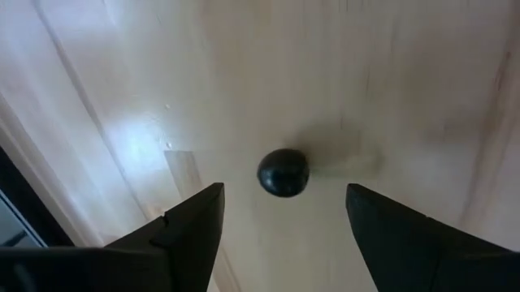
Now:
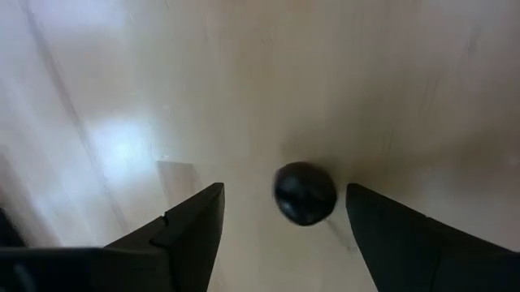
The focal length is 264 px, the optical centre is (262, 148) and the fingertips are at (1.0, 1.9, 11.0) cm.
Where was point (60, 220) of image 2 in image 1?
[88, 207]
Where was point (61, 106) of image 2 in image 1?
[83, 107]
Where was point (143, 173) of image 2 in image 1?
[153, 162]
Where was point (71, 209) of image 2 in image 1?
[97, 197]
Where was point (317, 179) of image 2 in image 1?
[293, 159]
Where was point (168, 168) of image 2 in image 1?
[174, 156]
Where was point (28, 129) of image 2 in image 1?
[56, 129]
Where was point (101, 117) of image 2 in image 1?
[115, 115]
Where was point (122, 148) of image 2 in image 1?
[134, 141]
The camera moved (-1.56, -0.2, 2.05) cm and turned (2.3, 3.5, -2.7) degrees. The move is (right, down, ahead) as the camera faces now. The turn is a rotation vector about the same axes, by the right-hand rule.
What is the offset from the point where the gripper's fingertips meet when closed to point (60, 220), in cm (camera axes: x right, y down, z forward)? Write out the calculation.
Match in image 1: (88, 207)
Lens distortion: small
Corrected for the turn = (88, 207) rotated by (-2.3, -3.5, 2.7) degrees = (59, 212)
Disparity in y = 212 − 220 = -8 px, too small to triangulate
Estimated depth ≈ 21.2 cm
Right of the camera ≈ -16.4 cm
Down from the camera ≈ 5.8 cm
From the fingertips = (right, down, depth) − fingertips = (-16.4, 5.8, 21.2) − (1.0, 1.9, 11.0) = (-17.4, 3.9, 10.2) cm
Would the fingertips close on that exact spot? no
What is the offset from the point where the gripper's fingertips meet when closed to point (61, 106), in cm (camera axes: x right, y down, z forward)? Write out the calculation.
Match in image 1: (83, 107)
Lens distortion: small
Corrected for the turn = (83, 107) rotated by (-2.3, -3.5, 2.7) degrees = (62, 107)
Disparity in x = 62 − 61 = 1 px, too small to triangulate
Estimated depth ≈ 14.7 cm
Right of the camera ≈ -11.4 cm
Down from the camera ≈ -2.4 cm
From the fingertips = (right, down, depth) − fingertips = (-11.4, -2.4, 14.7) − (1.0, 1.9, 11.0) = (-12.4, -4.3, 3.7) cm
Would the fingertips close on that exact spot? no
